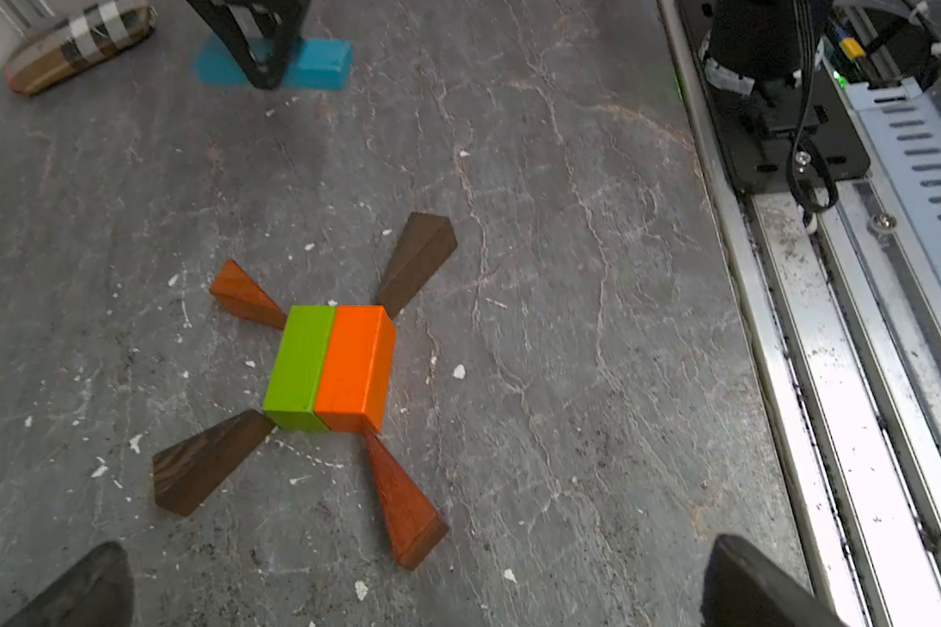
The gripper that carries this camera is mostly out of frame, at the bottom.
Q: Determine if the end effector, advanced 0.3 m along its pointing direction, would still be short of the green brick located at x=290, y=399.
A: No.
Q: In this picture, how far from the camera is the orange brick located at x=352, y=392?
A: Approx. 0.302 m.
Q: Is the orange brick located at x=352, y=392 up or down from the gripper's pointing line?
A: Down.
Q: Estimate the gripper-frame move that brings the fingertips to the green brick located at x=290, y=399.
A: Left 0.068 m, down 0.116 m and forward 0.179 m.
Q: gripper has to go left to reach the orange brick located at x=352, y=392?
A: Yes.
